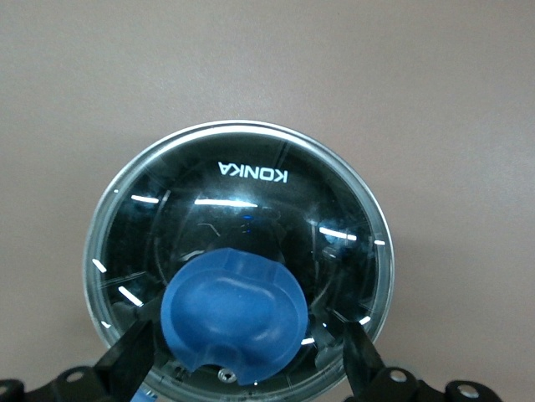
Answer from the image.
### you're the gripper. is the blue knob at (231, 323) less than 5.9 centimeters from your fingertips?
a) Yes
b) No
a

